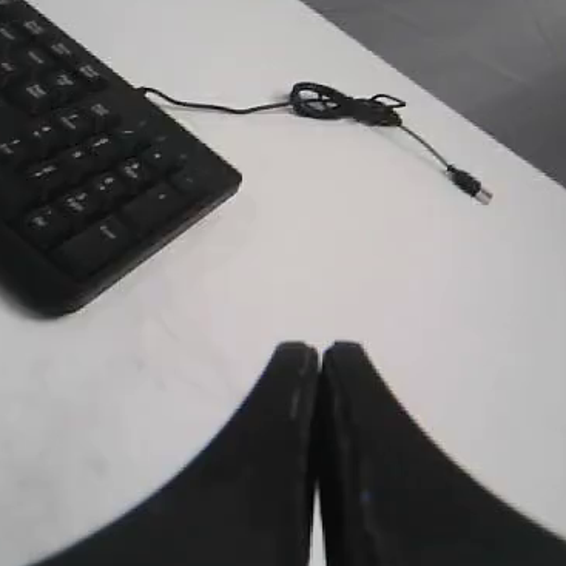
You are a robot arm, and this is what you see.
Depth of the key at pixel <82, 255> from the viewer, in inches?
12.4
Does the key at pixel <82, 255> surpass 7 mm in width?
yes
